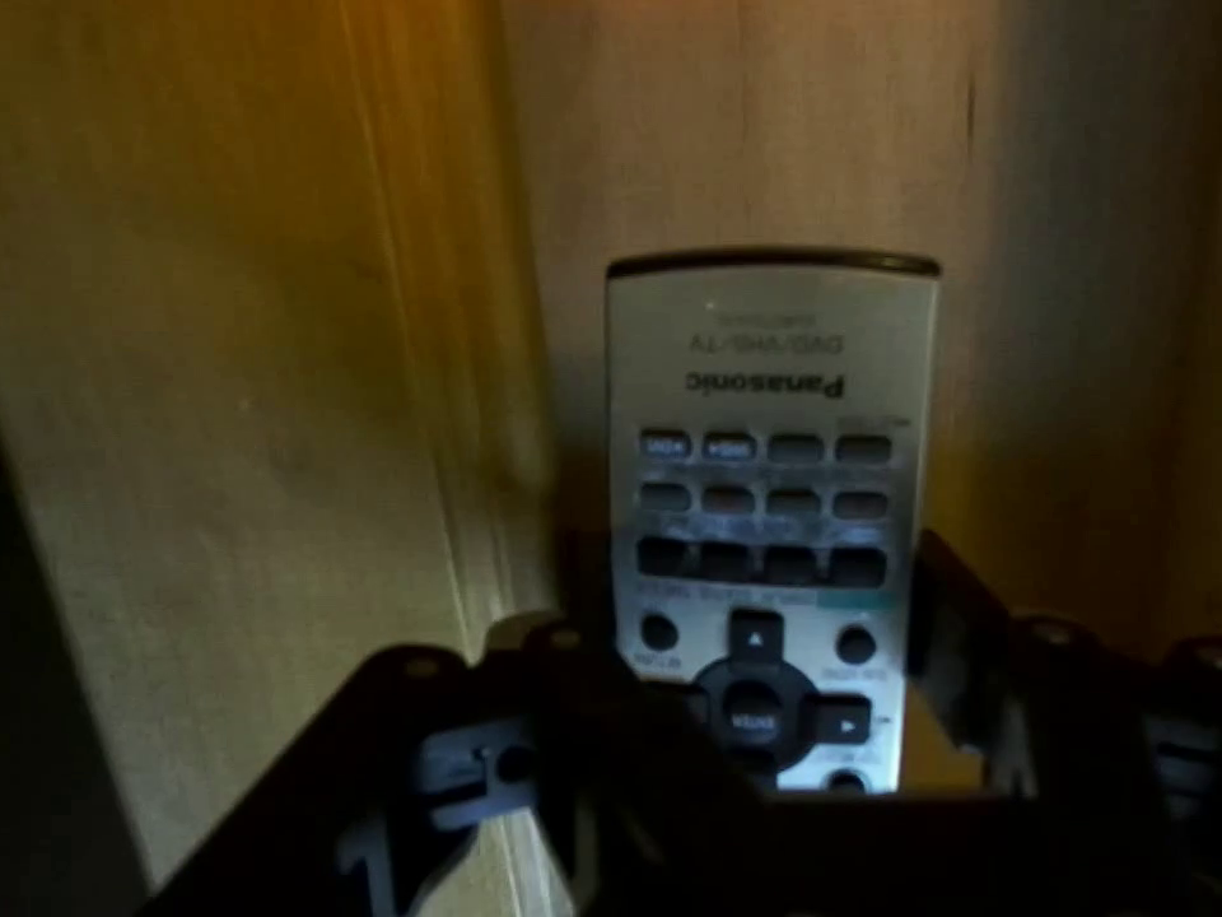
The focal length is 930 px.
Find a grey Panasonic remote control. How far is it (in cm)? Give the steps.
Position in the image: (769, 341)
Edges: (611, 513), (916, 523)
Apparent size = sqrt((916 - 611)^2 + (523 - 513)^2) = 305 px
Actual size ≈ 4.7 cm
Distance from the camera = focal length * actual size / apparent size = 930 * 4.7 / 305 = 14.3 cm
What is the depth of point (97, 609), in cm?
18.0
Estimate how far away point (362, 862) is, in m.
0.090
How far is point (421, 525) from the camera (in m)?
0.154
